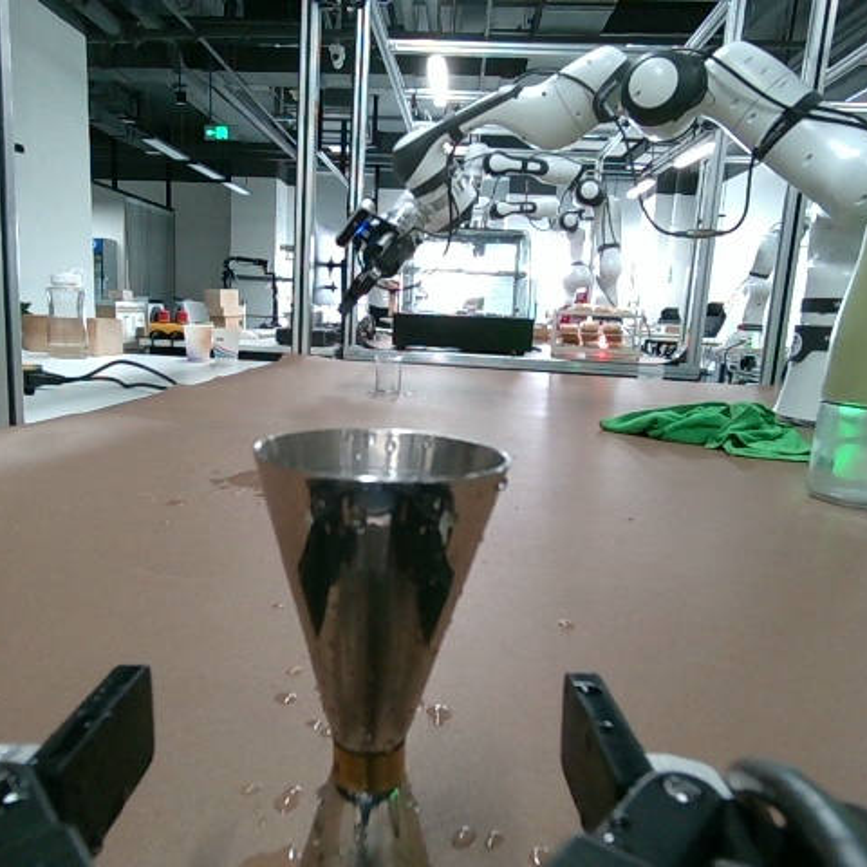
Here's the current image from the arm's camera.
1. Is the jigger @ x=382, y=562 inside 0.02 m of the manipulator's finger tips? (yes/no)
no
